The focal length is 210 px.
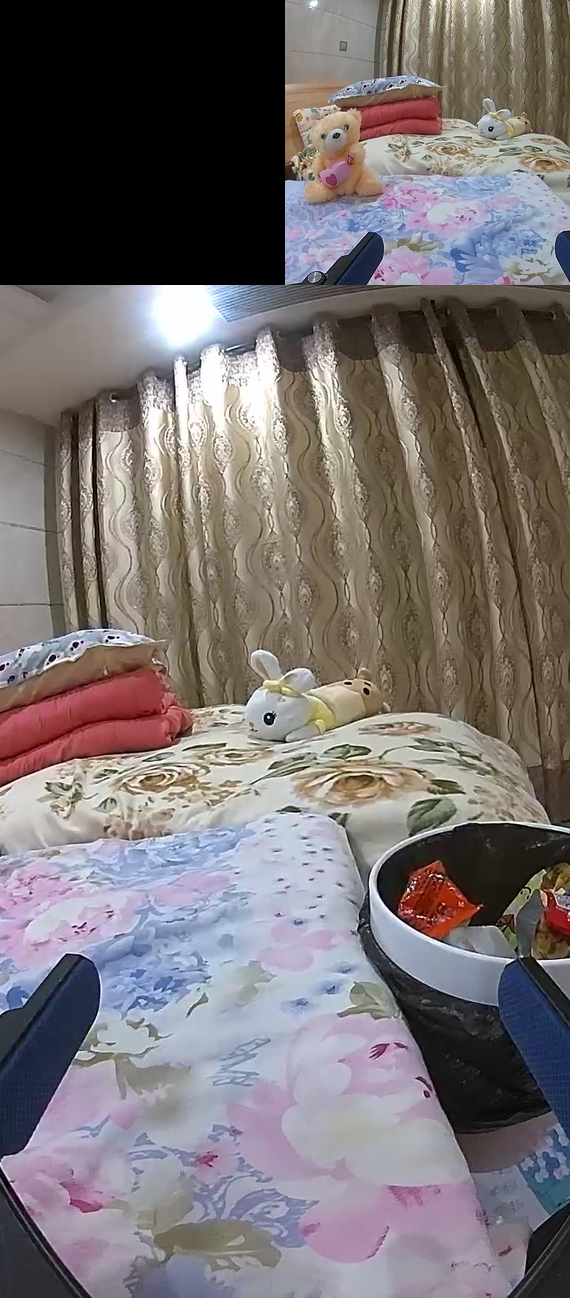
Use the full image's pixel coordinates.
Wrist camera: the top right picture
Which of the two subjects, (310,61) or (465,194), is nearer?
(465,194)

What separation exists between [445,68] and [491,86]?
43.4 centimetres

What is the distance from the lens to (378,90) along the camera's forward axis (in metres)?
1.049

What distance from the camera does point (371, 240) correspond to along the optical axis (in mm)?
98

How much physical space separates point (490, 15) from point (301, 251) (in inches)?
76.52

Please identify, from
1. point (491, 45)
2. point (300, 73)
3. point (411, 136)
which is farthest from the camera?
point (491, 45)

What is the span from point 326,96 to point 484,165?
4.281 ft

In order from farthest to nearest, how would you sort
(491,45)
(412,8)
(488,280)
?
(412,8)
(491,45)
(488,280)

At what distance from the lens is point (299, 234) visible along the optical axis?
315 mm

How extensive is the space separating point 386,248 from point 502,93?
161.8 cm

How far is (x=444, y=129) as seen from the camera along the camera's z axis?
1.384 meters

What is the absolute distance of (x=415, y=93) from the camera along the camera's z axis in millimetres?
1070

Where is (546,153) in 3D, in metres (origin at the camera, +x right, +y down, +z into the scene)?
(0.417, 0.030, 0.660)

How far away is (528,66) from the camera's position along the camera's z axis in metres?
1.494

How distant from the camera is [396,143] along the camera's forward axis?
0.894m

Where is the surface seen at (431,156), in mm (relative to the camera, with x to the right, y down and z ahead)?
(15, 48, 739)

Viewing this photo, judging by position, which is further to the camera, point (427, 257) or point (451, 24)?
point (451, 24)

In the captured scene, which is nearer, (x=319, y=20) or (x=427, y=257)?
(x=427, y=257)

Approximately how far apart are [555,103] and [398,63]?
4.781 ft

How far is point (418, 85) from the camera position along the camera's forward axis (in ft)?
3.457

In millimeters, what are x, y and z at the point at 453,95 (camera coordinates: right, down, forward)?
(221, -415, 1816)

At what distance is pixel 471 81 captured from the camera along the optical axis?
1737 mm

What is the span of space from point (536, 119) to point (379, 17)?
192.5 centimetres
